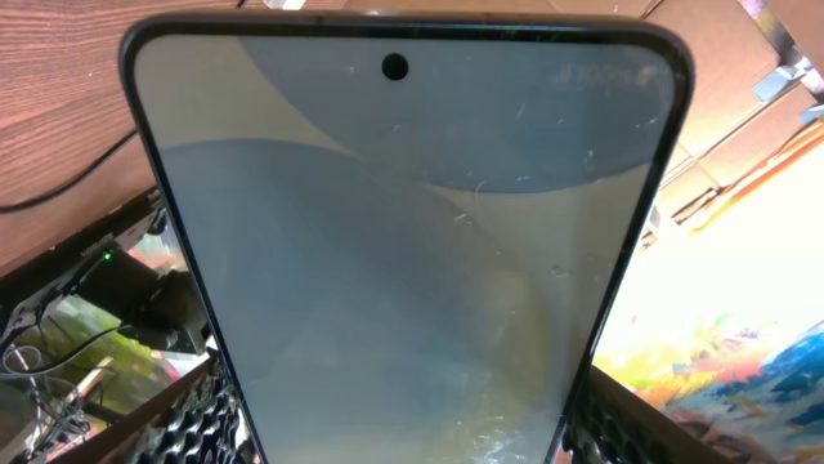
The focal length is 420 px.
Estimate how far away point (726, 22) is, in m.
0.775
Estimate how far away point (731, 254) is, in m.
1.067
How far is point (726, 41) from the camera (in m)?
0.793
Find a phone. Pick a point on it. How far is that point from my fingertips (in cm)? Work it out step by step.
Where the fingertips would meet: at (409, 381), depth ≈ 9.5 cm
Phone: at (410, 161), depth ≈ 6.1 cm
Ahead = object depth - fingertip depth = 6.1 - 9.5 = -3.4 cm
Right of the fingertips ≈ 0.0 cm
Down from the fingertips ≈ -4.4 cm
Total distance = sqrt(ahead^2 + right^2 + down^2) = sqrt((-3.4)^2 + 0.0^2 + (-4.4)^2) = 5.6 cm
